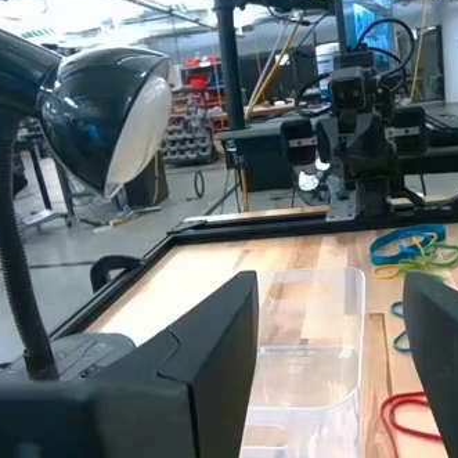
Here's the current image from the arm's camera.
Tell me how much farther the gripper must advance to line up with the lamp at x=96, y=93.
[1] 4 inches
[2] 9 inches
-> [2]
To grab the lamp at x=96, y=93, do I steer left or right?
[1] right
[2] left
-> [2]
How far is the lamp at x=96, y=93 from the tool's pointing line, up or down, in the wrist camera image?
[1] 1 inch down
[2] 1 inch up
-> [2]
